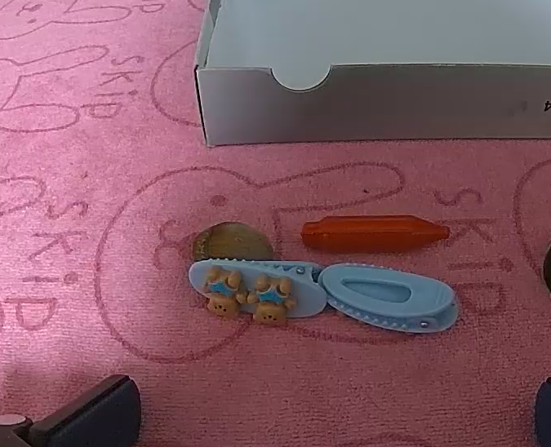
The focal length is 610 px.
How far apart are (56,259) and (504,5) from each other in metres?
0.270

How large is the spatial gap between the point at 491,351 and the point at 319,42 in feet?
0.586

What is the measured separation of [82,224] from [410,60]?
163 mm

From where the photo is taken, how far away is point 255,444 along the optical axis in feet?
0.496

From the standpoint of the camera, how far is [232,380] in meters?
0.165

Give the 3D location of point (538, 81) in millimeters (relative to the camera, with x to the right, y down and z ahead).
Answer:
(96, -53, 206)

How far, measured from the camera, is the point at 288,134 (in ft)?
0.752

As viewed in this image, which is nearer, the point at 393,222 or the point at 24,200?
the point at 393,222

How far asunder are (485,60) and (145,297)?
0.629ft

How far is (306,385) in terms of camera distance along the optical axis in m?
0.162

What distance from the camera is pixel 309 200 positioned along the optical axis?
0.212 meters

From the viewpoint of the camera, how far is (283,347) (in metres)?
0.172

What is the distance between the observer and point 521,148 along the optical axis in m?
0.225

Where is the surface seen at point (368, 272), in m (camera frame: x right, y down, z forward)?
(0.026, 0.014, 0.172)

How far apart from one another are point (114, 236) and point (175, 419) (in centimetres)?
7.4

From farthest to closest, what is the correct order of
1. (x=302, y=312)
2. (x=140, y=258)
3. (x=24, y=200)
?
(x=24, y=200)
(x=140, y=258)
(x=302, y=312)

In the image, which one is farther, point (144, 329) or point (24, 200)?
point (24, 200)

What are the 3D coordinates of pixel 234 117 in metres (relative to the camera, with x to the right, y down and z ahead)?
(-0.015, -0.039, 0.224)

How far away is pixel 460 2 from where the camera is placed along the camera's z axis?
0.316 metres

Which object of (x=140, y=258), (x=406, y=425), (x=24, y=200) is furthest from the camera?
(x=24, y=200)

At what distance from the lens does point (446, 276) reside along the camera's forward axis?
18.4 cm

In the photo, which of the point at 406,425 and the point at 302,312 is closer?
the point at 406,425

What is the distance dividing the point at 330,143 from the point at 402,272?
0.257ft
